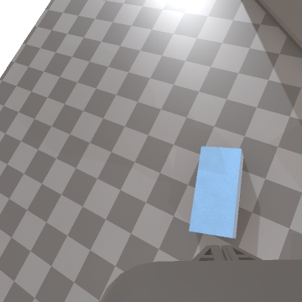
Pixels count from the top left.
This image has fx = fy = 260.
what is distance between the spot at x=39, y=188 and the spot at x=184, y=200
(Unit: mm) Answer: 140 mm
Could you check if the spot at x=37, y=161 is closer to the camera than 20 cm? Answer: No
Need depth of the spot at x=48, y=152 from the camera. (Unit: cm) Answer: 27.2 cm
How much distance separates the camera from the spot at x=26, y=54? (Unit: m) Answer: 0.336 m
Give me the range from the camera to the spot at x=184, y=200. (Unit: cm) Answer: 20.2 cm
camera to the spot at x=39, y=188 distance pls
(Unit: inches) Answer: 10.3 in
